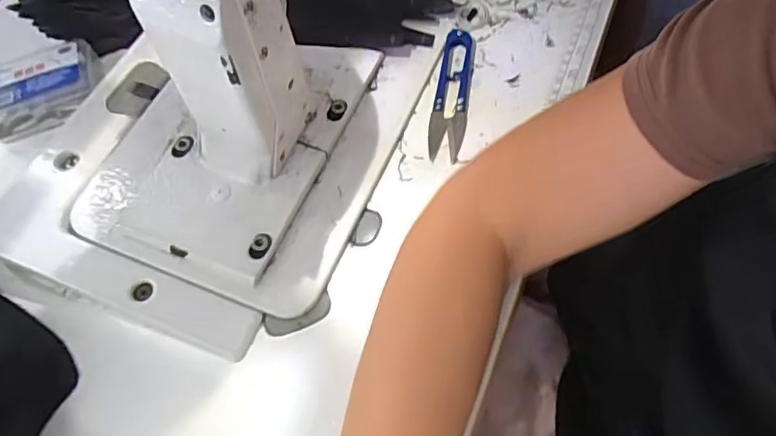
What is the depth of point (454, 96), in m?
0.441
